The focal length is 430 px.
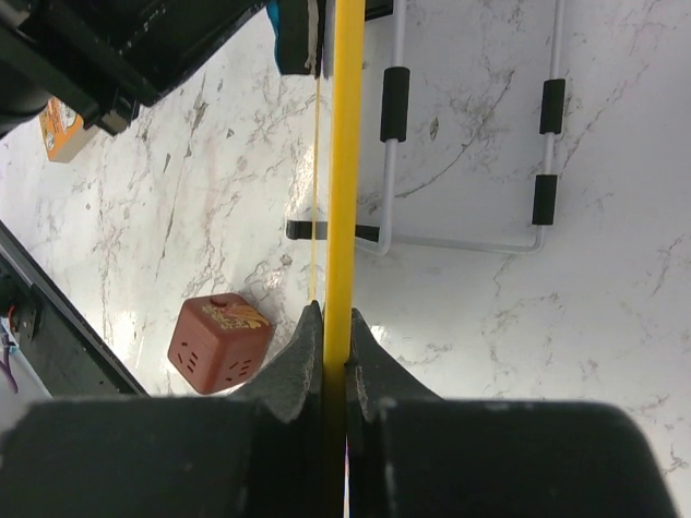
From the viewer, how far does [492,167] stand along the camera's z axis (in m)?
0.249

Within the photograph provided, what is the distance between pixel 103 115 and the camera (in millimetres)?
170

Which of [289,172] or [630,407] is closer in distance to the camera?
[630,407]

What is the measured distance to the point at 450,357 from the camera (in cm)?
26.9

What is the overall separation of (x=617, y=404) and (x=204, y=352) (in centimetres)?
26.4

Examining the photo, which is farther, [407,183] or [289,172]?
[289,172]

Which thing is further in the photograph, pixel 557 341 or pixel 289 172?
pixel 289 172

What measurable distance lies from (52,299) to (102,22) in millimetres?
571

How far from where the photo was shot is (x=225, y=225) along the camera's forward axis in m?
0.384

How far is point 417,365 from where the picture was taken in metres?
0.282

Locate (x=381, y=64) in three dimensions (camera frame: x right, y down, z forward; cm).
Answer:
(2.4, -13.1, 28.6)

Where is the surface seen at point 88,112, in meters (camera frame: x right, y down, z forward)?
(-0.104, -0.059, 0.170)

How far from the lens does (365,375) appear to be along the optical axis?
0.088 m

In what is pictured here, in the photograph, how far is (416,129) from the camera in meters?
0.275

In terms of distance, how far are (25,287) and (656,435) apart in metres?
0.782

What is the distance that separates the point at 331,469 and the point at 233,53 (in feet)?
1.209

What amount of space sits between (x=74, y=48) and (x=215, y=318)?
20.6cm

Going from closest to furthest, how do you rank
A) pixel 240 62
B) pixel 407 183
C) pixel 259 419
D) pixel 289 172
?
pixel 259 419 < pixel 407 183 < pixel 289 172 < pixel 240 62

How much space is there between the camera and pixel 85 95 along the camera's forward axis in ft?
0.541

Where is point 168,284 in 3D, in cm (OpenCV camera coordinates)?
(-18.2, 2.6, 43.8)

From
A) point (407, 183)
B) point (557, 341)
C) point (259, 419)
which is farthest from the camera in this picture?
point (407, 183)

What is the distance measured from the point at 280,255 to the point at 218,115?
0.146 m

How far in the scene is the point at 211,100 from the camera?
0.388 metres
